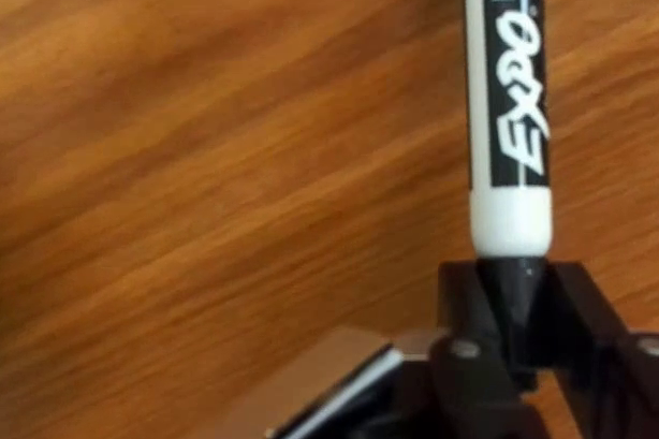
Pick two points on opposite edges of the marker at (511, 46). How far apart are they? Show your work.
Real size ≈ 1.6 cm
Edges: (466, 48), (543, 46)
Size in pixels = √((543 − 466)² + (48 − 46)²) = 77 px
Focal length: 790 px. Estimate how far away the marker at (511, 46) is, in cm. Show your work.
Distance from the camera = focal length × real size ÷ size in pixels = 790 × 1.6 ÷ 77 = 16.4 cm
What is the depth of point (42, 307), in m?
0.200
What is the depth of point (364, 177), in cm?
20.0
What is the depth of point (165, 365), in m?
0.210
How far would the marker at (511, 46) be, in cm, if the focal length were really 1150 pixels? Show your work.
Distance from the camera = focal length × real size ÷ size in pixels = 1150 × 1.6 ÷ 77 = 23.9 cm
